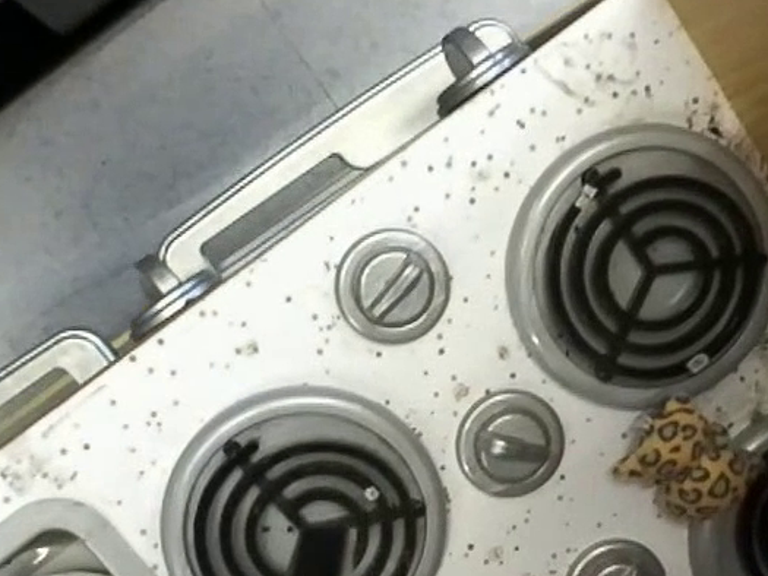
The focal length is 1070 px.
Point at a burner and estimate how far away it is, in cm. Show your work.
Location: (645, 236)
Edges: (608, 133), (678, 394)
Size in the image = √((678 − 608)² + (394 − 133)²) = 270 px
Actual size ≈ 12.8 cm
Depth = focal length × actual size ÷ size in the image = 1070 × 12.8 ÷ 270 = 50.7 cm
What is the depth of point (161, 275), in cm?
52.1
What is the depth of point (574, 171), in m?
0.49
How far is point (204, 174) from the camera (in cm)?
102.3
